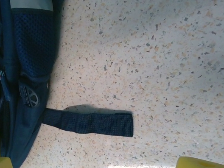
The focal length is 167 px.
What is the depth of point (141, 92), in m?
0.159
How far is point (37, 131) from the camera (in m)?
0.250
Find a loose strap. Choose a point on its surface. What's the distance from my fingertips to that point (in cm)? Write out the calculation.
Where the fingertips would meet: pixel (93, 165), depth ≈ 9.3 cm
Loose strap: pixel (90, 123), depth ≈ 19.4 cm
Forward = object depth - fingertip depth = 19.4 - 9.3 = 10.1 cm
Right of the fingertips ≈ -0.2 cm
Down from the fingertips ≈ -1.2 cm
Total distance = √(forward² + right² + down²) = √(10.1² + (-0.2)² + (-1.2)²) = 10.2 cm
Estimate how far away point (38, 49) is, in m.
0.174
